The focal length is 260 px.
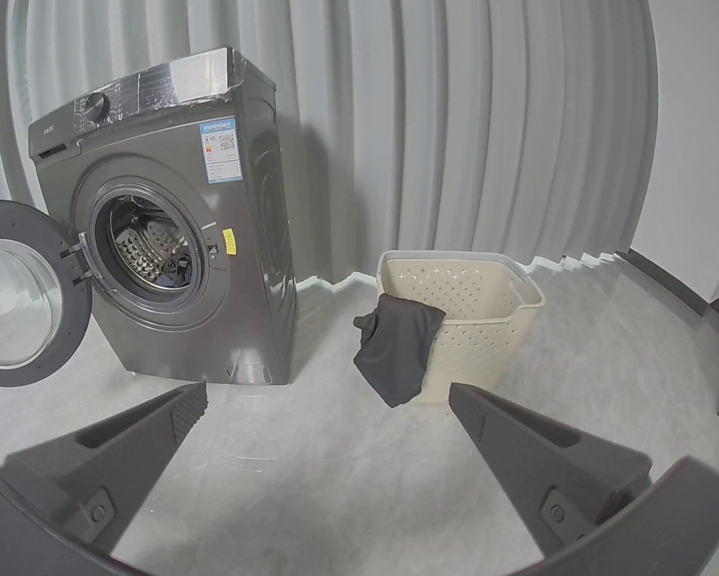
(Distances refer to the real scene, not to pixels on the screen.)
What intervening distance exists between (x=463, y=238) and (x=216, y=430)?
1237 millimetres

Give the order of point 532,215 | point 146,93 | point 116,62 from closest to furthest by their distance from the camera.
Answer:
point 146,93 < point 116,62 < point 532,215

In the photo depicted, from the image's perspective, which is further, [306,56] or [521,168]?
[521,168]

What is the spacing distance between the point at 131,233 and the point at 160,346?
16.82 inches

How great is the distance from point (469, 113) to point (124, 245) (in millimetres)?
1397

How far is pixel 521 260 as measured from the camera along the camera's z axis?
1.35m

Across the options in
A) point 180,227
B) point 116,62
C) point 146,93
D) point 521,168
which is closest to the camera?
point 146,93

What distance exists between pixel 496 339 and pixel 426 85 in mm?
911

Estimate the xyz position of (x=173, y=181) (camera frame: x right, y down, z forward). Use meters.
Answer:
(-0.360, -0.203, 0.401)

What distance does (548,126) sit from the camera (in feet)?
3.09

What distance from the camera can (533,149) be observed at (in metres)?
1.03

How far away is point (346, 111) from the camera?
0.87 meters

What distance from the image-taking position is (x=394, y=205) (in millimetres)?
1082

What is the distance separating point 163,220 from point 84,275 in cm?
33.8

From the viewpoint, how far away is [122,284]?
0.52 metres

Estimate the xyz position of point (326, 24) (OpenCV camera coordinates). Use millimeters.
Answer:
(-83, -903, 621)

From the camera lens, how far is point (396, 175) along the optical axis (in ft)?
3.30

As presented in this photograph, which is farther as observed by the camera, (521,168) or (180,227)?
(521,168)

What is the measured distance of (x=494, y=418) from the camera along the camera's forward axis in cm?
8.4

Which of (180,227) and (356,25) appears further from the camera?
(356,25)

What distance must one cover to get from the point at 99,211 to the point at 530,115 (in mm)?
1630

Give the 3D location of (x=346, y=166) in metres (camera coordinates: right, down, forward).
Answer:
(-0.042, -0.495, 0.993)

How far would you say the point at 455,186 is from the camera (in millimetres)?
1081
